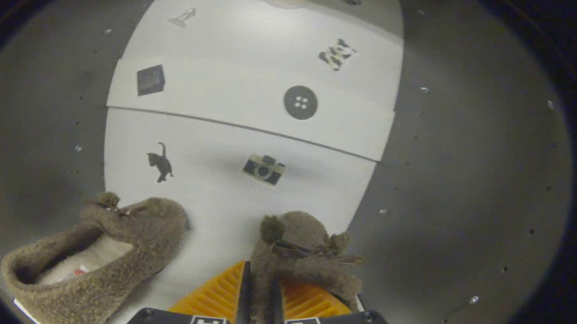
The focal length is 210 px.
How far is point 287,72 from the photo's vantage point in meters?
0.196

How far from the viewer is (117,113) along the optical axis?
0.175 meters

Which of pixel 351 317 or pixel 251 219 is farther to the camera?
pixel 251 219

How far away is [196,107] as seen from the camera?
0.191 m

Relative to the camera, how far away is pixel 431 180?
16.0cm

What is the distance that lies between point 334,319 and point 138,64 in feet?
0.980

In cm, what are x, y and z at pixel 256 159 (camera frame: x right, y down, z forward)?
(-3.3, -0.4, 21.6)

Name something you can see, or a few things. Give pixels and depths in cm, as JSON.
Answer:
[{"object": "white cabinet", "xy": [243, 133], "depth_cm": 20.7}]

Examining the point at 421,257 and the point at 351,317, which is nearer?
the point at 351,317

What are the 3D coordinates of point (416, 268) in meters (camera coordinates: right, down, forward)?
(0.123, 0.105, 0.138)

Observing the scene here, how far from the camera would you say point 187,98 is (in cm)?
18.7

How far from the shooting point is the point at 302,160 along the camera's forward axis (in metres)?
0.223

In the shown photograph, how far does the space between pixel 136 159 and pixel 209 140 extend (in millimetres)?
97

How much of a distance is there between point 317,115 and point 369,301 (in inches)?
9.53

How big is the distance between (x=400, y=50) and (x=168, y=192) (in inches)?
14.25

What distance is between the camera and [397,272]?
15.7 cm

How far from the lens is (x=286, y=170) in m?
0.224

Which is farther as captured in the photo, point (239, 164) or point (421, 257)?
point (239, 164)
